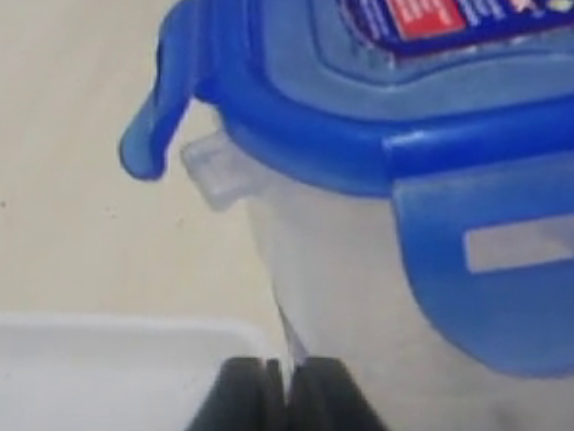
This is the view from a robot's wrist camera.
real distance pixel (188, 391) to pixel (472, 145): 23.2 centimeters
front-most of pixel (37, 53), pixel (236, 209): Pixel (236, 209)
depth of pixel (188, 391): 32.0 centimeters
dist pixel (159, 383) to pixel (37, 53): 26.9 centimeters
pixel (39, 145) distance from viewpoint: 45.4 centimeters
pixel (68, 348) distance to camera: 34.2 centimeters
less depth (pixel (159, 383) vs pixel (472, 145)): Pixel (472, 145)
